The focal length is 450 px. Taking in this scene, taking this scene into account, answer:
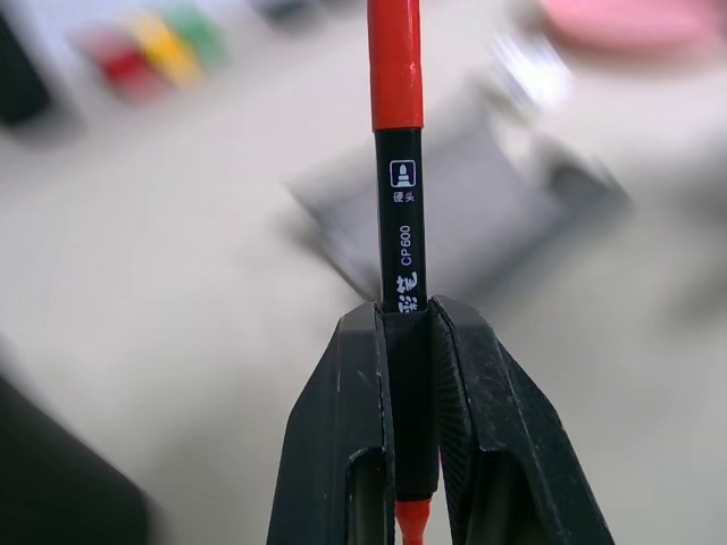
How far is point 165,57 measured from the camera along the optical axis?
1.500 ft

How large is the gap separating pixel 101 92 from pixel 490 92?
0.371 metres

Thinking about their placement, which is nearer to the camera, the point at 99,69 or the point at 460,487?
the point at 460,487

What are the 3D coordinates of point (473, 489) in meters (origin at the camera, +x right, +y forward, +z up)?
(0.015, 0.061, -0.029)

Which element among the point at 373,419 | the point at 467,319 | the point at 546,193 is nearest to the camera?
the point at 373,419

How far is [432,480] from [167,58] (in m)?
0.503

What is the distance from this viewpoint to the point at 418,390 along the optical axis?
90 mm

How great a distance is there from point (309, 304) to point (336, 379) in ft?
0.577

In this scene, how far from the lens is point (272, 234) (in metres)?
0.278

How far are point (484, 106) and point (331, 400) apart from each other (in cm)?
33.7

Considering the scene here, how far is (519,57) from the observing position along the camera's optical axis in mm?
392

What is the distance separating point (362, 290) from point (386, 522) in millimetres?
187

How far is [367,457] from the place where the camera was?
0.190 ft

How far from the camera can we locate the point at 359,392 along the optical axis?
0.215 feet

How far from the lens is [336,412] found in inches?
2.50

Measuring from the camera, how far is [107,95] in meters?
0.434

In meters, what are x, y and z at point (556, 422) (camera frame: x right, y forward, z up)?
(0.027, 0.063, -0.021)

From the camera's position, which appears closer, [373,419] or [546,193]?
[373,419]

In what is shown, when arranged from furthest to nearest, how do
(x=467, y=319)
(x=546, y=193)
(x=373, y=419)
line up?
1. (x=546, y=193)
2. (x=467, y=319)
3. (x=373, y=419)

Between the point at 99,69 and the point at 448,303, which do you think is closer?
the point at 448,303

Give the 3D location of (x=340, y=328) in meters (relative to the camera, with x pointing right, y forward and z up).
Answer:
(-0.004, 0.086, -0.010)

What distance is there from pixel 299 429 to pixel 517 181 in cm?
26.6

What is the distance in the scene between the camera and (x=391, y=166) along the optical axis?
90mm
